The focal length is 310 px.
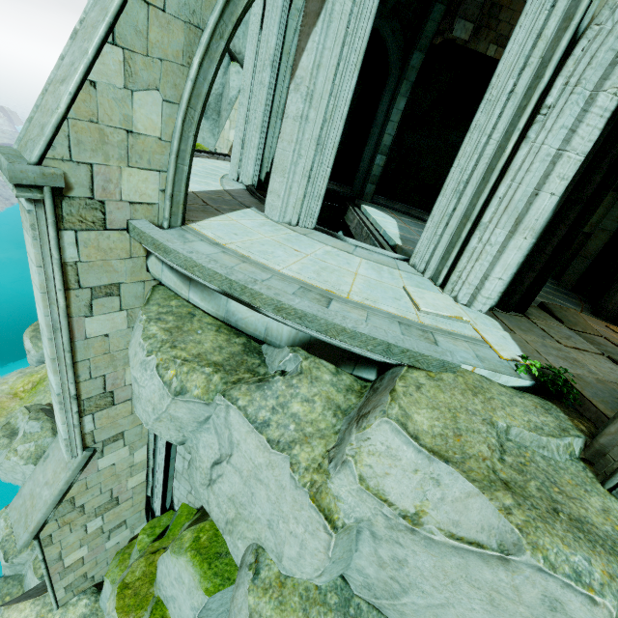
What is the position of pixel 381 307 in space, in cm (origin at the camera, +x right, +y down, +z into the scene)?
(98, -2, 416)

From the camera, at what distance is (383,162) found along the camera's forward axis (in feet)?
43.1

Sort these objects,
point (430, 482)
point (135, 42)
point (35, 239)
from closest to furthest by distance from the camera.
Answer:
point (430, 482) < point (135, 42) < point (35, 239)

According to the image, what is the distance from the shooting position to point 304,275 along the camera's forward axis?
14.4ft

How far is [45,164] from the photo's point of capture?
3.31 metres

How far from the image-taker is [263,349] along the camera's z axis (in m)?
4.27

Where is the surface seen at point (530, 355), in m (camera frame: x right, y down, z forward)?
(2.90, 0.61, 4.05)

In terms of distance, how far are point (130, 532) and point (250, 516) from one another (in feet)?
24.1

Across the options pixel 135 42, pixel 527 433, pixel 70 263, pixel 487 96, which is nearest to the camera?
pixel 527 433

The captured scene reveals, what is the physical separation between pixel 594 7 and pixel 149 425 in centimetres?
740

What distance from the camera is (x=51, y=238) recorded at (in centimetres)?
362

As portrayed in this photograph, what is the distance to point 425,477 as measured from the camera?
238cm

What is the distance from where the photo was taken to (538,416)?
9.70 ft

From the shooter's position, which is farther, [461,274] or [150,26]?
[461,274]

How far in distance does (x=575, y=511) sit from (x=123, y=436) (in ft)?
22.7

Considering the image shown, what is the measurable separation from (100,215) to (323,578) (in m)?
4.69

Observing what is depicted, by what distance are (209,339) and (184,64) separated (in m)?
3.36

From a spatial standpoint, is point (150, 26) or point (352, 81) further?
point (352, 81)

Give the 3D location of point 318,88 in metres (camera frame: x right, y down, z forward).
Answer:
(0.16, -3.87, 5.42)

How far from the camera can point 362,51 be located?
5301 millimetres

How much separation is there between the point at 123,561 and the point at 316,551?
24.7ft

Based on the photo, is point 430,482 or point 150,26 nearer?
point 430,482

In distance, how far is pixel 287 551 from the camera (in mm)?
2857
